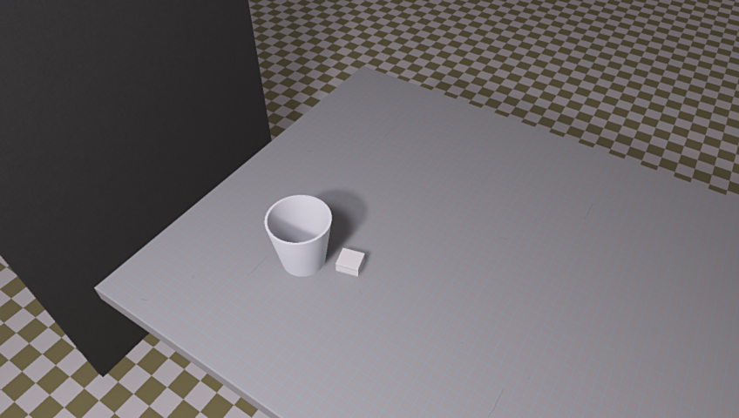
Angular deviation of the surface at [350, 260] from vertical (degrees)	90
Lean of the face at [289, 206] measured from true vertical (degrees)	9
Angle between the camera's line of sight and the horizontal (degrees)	47
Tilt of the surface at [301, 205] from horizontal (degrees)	81
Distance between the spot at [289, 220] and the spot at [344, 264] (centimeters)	10
